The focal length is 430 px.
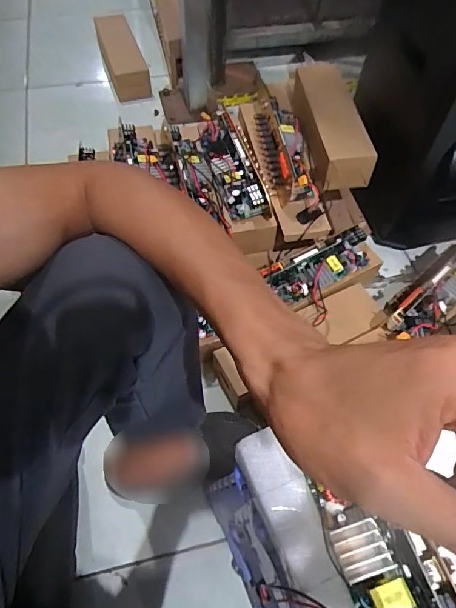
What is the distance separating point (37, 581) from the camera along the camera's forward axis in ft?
1.90

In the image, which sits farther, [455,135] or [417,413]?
[455,135]

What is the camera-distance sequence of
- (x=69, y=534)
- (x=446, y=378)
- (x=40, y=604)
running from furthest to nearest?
(x=69, y=534) → (x=40, y=604) → (x=446, y=378)

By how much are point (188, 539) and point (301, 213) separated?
1.881 ft

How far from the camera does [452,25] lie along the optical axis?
744mm

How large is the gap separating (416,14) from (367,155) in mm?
262

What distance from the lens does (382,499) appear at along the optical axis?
14.4 cm

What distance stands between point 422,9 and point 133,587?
41.25 inches

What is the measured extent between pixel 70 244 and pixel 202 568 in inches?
21.24

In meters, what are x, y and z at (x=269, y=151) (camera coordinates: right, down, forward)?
(0.079, -0.290, 0.819)

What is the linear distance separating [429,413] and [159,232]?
0.647 feet

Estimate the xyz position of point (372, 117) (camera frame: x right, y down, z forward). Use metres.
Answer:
(0.301, -0.389, 0.895)

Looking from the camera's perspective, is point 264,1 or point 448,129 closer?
point 448,129

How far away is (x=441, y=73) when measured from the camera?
0.78 m

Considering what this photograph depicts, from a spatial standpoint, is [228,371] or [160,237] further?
[228,371]

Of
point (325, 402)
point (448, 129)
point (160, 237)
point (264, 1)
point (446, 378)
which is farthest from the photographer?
point (264, 1)

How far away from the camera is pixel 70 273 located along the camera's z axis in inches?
11.02

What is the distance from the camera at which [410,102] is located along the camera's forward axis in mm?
827

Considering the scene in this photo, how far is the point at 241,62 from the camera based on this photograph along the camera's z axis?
1212 millimetres

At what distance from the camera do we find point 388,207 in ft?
2.90

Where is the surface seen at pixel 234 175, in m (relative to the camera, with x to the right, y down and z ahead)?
(0.011, -0.230, 0.769)

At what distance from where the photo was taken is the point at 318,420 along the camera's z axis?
0.16 m

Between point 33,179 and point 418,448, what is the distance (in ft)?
0.94
